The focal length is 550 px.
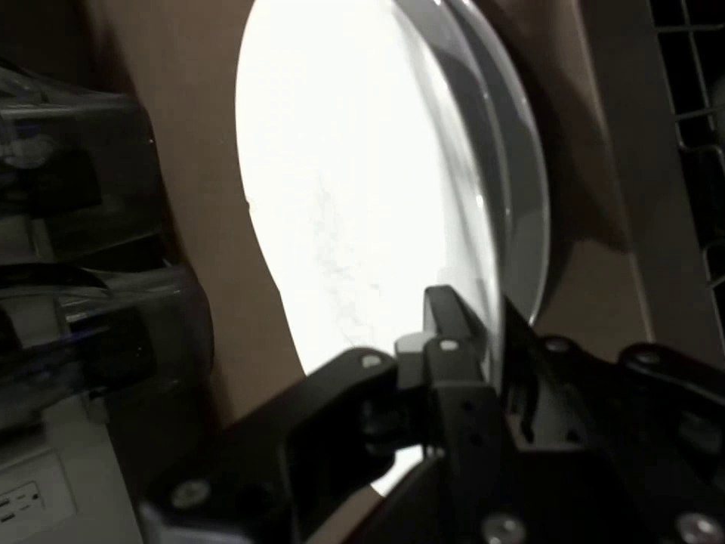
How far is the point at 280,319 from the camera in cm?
41.7

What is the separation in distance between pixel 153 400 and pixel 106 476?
16.0cm

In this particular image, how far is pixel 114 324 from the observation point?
0.511 metres

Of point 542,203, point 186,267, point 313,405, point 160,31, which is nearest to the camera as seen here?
point 313,405

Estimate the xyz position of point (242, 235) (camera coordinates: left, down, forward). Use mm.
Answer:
(93, -29, 434)

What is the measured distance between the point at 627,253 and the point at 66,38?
68.6 centimetres

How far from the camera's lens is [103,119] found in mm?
530

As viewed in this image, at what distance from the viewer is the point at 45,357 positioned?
0.485 meters

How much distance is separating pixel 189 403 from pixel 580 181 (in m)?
0.597

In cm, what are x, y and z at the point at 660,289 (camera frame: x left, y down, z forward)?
(-9.8, 0.6, 18.1)

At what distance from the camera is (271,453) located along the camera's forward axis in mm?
92

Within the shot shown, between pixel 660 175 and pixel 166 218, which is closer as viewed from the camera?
pixel 660 175

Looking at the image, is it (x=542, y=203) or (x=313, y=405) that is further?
(x=542, y=203)

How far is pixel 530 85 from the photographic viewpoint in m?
0.189

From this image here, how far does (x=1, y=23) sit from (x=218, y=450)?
2.335ft

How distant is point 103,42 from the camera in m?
0.597

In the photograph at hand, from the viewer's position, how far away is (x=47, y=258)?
0.554 metres

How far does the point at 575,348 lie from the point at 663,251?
0.079m

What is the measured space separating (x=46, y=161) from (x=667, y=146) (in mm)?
514

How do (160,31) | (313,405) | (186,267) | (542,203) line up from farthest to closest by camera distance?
(186,267), (160,31), (542,203), (313,405)

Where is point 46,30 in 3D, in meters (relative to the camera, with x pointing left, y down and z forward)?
(0.360, -0.275, 0.637)

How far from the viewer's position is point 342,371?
0.383ft

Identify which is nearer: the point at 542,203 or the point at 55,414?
the point at 542,203
